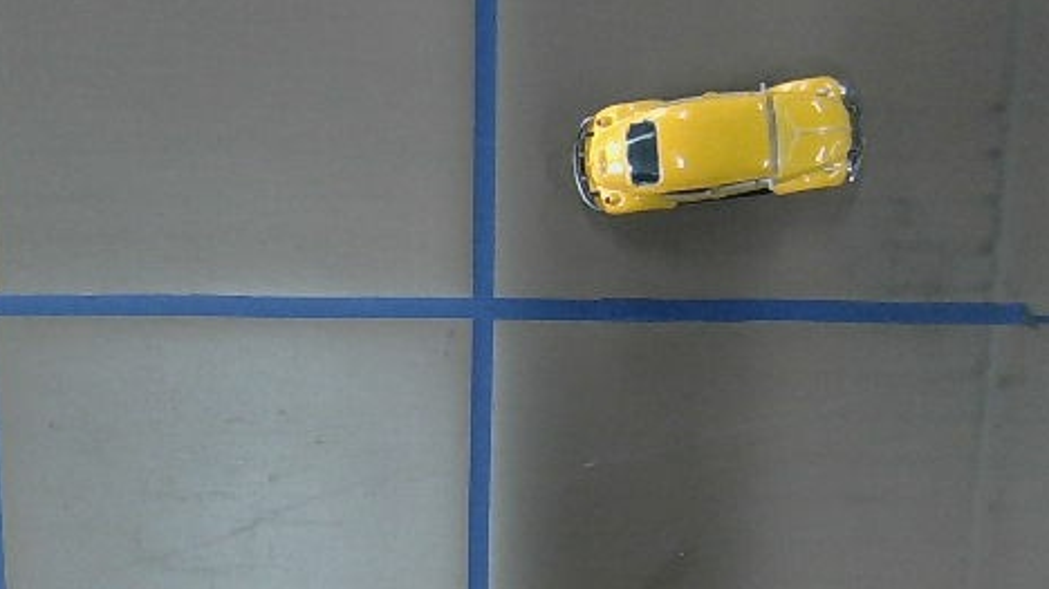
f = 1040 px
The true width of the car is 4.3 centimetres.
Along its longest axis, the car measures 11.9 centimetres.
